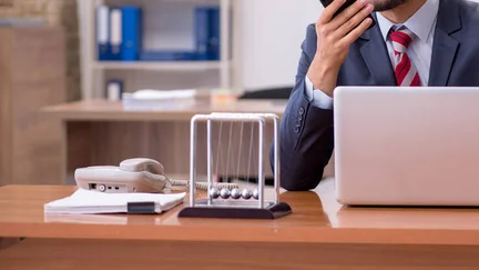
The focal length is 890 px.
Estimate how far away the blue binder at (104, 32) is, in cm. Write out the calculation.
Opposite edges: (102, 5), (103, 60)
Real size ~ 35.2 cm
Size in pixels = sqrt((103 - 102)**2 + (60 - 5)**2) = 55 px
Depth = focal length * real size / size in pixels = 890 * 35.2 / 55 = 569.6 cm
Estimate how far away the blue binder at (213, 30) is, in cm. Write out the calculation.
Opposite edges: (214, 7), (214, 60)
Real size ~ 33.4 cm
Size in pixels = 60 - 7 = 53 px
Depth = focal length * real size / size in pixels = 890 * 33.4 / 53 = 560.9 cm
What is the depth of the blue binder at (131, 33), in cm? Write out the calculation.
Opposite edges: (132, 6), (130, 61)
Real size ~ 34.6 cm
Size in pixels = sqrt((132 - 130)**2 + (61 - 6)**2) = 55 px
Depth = focal length * real size / size in pixels = 890 * 34.6 / 55 = 559.9 cm
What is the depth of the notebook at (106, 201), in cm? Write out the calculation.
Opposite edges: (49, 202), (182, 202)
Real size ~ 24.0 cm
Size in pixels = 182 - 49 = 133 px
Depth = focal length * real size / size in pixels = 890 * 24.0 / 133 = 160.6 cm
